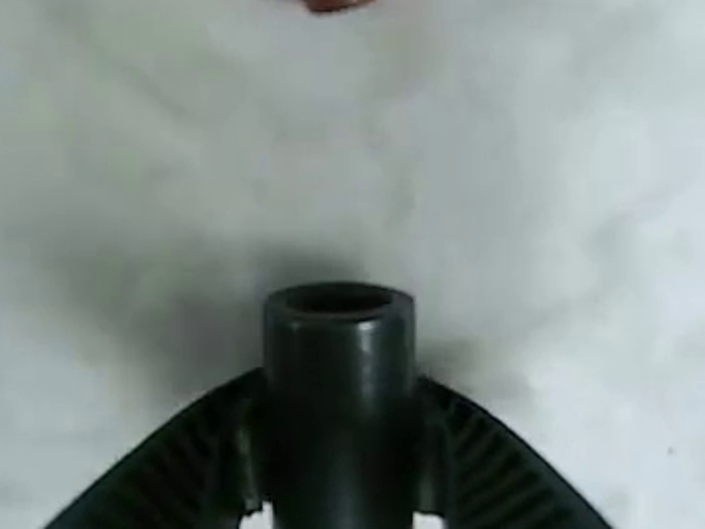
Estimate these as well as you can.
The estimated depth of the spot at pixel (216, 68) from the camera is 97 millimeters.
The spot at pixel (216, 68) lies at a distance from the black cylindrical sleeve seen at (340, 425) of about 42 millimeters.
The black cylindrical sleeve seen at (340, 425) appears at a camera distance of 103 millimeters.
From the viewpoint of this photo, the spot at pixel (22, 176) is 101 millimeters away.
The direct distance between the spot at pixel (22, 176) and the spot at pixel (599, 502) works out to 81 millimeters.
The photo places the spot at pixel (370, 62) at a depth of 97 millimeters.
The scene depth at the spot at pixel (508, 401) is 110 millimeters.
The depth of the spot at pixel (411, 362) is 106 millimeters.
